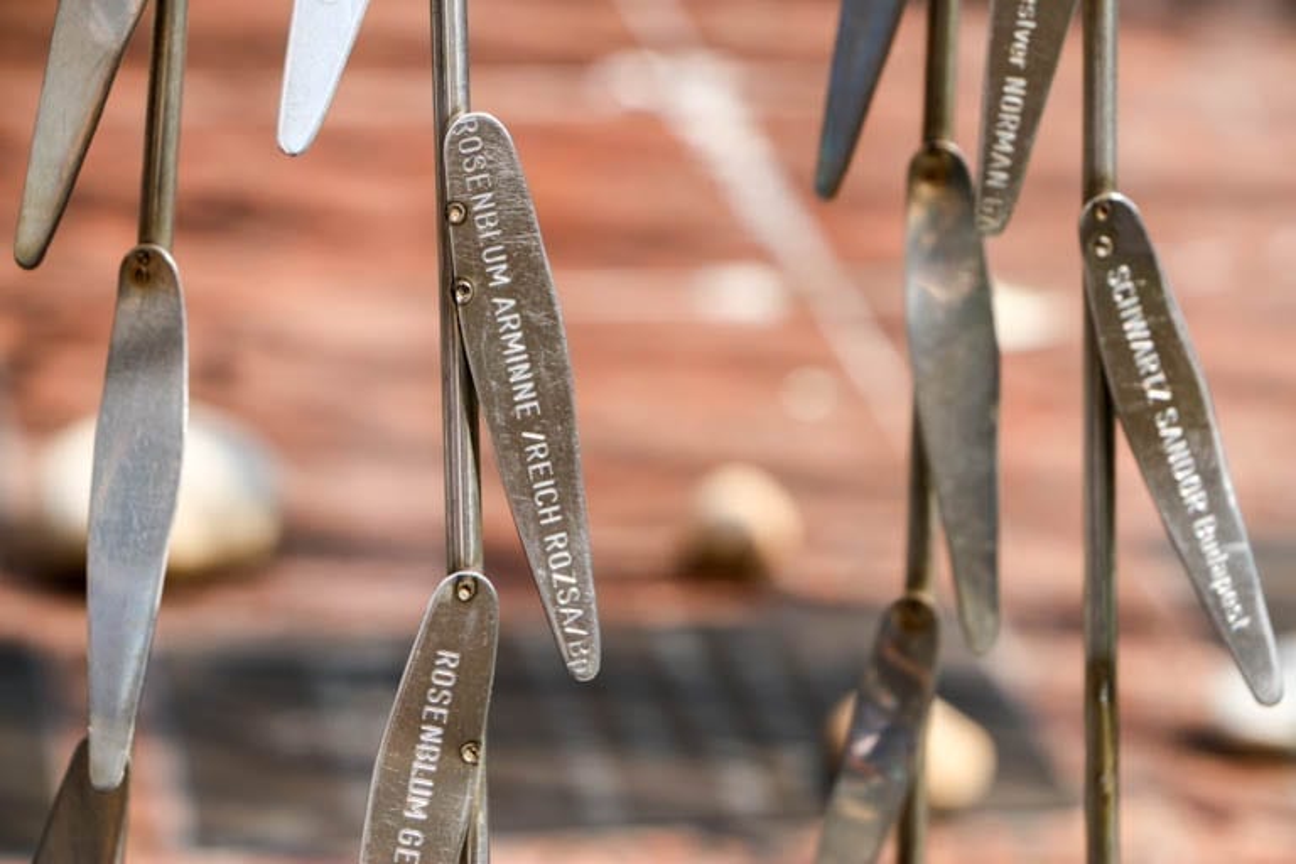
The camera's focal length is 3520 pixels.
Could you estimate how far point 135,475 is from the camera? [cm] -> about 68.1 cm
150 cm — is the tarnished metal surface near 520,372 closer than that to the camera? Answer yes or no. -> yes
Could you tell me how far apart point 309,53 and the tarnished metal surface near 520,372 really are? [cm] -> about 7.3 cm
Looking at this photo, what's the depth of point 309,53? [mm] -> about 655 mm
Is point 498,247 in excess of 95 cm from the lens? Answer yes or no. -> no
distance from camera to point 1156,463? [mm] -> about 711 mm
